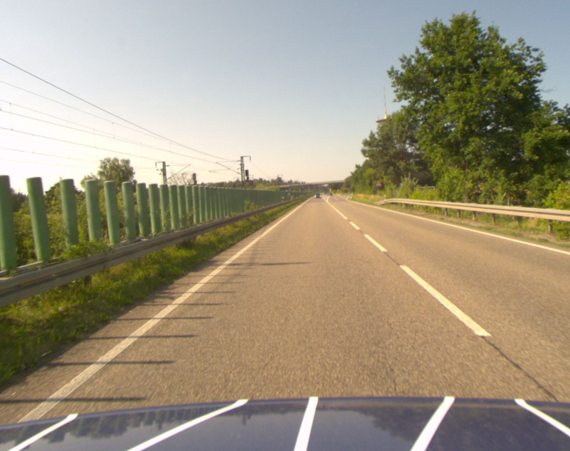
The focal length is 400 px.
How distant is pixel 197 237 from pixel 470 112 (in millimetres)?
14769

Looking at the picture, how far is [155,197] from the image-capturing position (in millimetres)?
9849

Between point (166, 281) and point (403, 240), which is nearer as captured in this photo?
point (166, 281)

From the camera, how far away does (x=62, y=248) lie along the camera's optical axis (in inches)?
263

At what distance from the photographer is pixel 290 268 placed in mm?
8968

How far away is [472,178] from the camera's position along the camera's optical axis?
2252 cm

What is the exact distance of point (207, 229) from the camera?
42.8 feet

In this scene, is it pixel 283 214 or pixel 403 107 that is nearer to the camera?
pixel 403 107

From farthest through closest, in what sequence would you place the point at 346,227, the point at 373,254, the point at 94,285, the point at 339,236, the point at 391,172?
the point at 391,172 > the point at 346,227 > the point at 339,236 > the point at 373,254 > the point at 94,285

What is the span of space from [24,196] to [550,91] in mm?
24328

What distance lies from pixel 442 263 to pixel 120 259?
21.3ft

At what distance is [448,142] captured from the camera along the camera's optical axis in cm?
2467

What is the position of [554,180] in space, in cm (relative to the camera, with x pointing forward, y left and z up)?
(1809, -1283, 212)

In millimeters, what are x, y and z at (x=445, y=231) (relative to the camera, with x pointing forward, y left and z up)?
(14673, -6037, -210)

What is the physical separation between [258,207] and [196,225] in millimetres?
11187

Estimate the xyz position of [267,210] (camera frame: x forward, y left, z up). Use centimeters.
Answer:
(2792, 117, 109)

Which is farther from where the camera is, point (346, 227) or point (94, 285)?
point (346, 227)

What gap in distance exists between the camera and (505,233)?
534 inches

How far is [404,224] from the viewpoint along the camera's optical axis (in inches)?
719

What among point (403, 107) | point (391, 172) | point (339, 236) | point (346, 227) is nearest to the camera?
point (339, 236)

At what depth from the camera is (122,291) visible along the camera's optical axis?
7.35 metres

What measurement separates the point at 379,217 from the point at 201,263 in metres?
15.9

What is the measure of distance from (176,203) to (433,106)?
16.1 m
